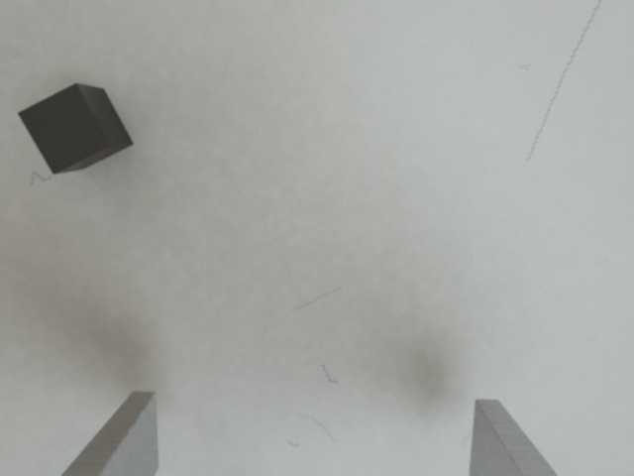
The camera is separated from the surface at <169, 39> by 135 mm.
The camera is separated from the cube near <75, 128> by 124 mm.
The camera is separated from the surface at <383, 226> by 147 mm.
